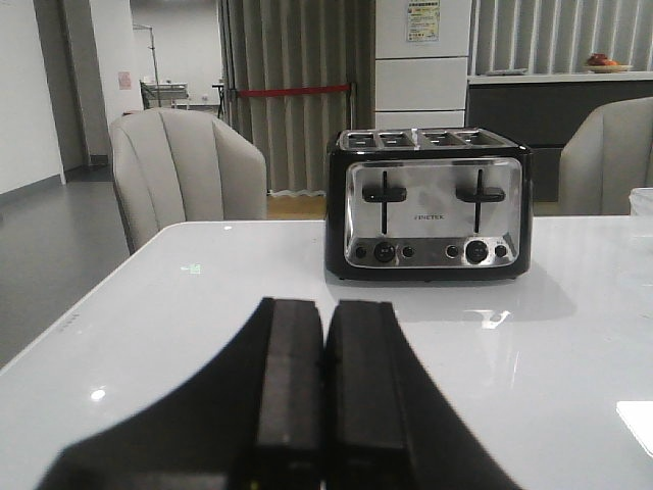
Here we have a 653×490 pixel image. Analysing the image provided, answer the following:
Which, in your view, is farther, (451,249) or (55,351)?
(451,249)

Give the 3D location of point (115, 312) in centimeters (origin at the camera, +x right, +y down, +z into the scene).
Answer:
(-25.1, 10.8, 59.8)

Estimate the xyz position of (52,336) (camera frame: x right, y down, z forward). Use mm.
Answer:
(-299, 124, 548)

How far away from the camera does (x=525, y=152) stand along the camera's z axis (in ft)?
1.96

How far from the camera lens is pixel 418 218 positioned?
626mm

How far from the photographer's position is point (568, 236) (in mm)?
817

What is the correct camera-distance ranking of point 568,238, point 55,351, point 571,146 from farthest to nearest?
point 571,146 → point 568,238 → point 55,351

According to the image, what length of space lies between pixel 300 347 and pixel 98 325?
1.785ft

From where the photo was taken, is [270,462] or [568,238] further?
[568,238]

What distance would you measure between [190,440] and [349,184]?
557mm

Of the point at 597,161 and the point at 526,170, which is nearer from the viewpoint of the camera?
the point at 526,170

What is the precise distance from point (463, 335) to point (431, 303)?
78 millimetres

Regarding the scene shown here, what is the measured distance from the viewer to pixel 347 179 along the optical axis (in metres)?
0.61

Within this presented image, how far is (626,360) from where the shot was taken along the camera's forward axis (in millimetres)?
476

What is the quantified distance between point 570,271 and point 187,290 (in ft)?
1.69

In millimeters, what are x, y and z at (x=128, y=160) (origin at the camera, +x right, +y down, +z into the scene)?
(-523, -161, 1320)

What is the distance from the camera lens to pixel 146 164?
138.4 centimetres

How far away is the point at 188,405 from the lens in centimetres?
7.4

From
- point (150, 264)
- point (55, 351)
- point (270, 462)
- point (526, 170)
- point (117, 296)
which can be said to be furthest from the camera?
point (150, 264)

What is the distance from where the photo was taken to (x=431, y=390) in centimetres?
8.5

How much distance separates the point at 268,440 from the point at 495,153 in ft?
1.89

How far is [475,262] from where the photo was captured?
62.7 centimetres

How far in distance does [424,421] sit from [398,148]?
0.55m
